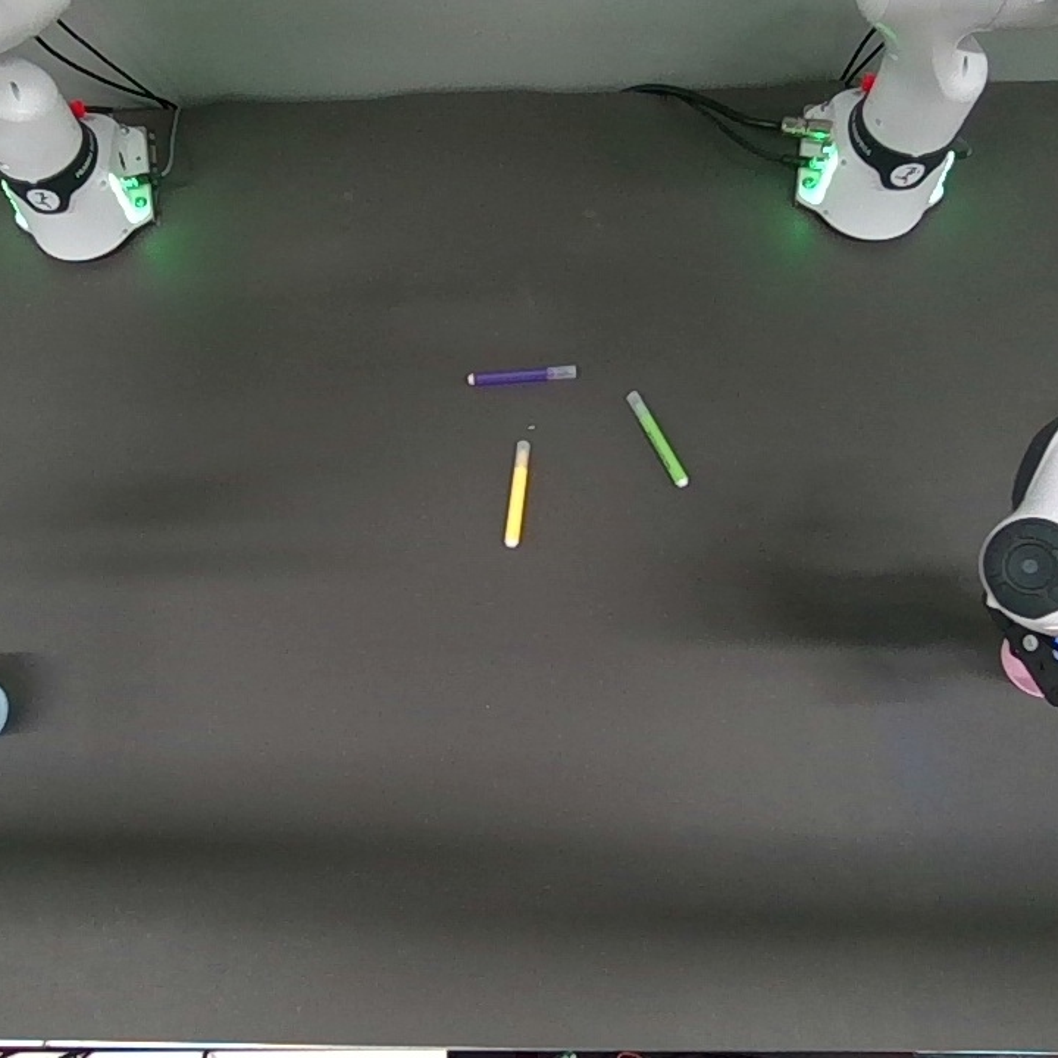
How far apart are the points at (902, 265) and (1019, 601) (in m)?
0.697
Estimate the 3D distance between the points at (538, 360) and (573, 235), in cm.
18.5
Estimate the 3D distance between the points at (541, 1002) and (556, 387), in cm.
68.0
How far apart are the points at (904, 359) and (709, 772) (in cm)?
56.3
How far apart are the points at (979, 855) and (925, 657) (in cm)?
20.5
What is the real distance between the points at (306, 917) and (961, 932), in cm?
64.9
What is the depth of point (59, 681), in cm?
106.6
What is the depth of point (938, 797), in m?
0.985
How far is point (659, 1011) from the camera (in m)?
0.930
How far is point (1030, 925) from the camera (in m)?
0.938
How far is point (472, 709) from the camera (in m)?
1.043
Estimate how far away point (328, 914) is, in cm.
97.7
